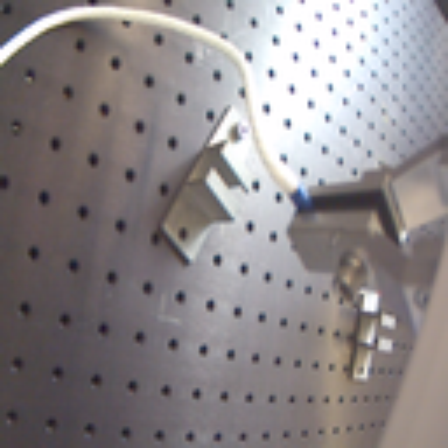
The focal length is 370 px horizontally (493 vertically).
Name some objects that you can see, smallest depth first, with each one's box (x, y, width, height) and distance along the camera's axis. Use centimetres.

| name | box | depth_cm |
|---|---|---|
| silver metal bracket | [161, 108, 87, 154] | 22.8 |
| small metal block | [357, 315, 21, 35] | 36.0 |
| small metal block | [354, 346, 20, 36] | 36.0 |

